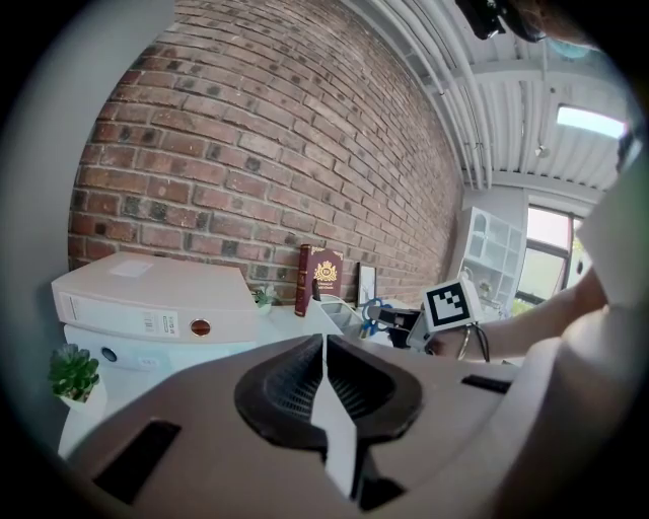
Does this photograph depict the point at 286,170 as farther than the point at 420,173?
No

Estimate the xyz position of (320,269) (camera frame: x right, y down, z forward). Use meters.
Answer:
(-0.011, 0.033, 0.494)

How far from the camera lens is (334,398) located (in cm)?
21.0

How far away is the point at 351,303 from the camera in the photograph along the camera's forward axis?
2.295ft

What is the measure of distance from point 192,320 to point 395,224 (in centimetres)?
93.5

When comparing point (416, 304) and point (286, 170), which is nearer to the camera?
point (286, 170)

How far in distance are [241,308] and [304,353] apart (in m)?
0.166

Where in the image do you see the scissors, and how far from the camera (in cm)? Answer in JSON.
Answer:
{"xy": [369, 328], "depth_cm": 30.4}

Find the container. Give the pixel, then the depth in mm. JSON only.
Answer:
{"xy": [340, 316], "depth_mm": 375}

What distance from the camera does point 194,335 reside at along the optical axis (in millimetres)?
160

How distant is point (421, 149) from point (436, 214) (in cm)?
64.3

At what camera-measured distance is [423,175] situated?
0.934 metres

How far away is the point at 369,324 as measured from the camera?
0.302 m

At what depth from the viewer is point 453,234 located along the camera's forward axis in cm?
181.7

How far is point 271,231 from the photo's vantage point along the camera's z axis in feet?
1.439

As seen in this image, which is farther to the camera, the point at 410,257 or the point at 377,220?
the point at 410,257

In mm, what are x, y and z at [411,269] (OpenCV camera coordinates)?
(681, 79, 1106)

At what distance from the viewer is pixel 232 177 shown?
33.9cm

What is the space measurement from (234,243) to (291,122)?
411 millimetres
